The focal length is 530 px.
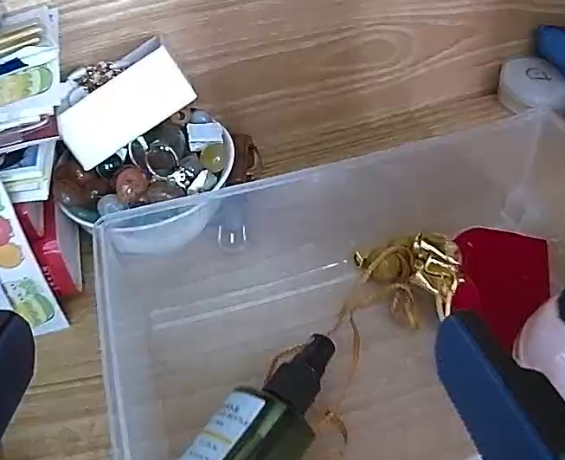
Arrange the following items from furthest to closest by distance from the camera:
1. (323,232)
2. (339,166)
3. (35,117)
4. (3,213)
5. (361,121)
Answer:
(361,121), (323,232), (339,166), (3,213), (35,117)

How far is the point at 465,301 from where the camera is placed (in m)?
0.251

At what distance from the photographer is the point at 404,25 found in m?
0.360

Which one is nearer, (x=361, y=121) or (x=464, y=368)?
(x=464, y=368)

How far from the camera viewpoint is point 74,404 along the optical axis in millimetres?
249

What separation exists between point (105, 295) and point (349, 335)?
0.427 ft

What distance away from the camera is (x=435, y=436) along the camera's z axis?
23.3 cm

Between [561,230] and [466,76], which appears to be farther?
[466,76]

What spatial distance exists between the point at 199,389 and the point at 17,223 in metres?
0.120

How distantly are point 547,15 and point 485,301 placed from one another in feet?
0.946

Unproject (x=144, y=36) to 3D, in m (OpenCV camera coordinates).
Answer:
(-0.085, -0.118, 0.304)

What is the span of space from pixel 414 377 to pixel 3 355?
0.691 feet

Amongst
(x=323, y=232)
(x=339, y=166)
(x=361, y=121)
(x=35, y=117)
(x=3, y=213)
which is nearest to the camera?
(x=35, y=117)

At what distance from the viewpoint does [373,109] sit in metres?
0.398

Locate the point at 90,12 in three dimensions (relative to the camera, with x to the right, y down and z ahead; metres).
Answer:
(-0.114, -0.128, 0.282)

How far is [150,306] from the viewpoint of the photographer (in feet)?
0.941

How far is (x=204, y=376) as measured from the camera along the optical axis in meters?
0.261

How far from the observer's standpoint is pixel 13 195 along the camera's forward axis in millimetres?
227

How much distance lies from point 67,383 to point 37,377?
0.063ft

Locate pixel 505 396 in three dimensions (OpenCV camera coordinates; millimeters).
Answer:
(39, 29, 83)

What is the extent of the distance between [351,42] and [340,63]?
0.058 ft

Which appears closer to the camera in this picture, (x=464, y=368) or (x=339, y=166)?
(x=464, y=368)

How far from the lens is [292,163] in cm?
37.9
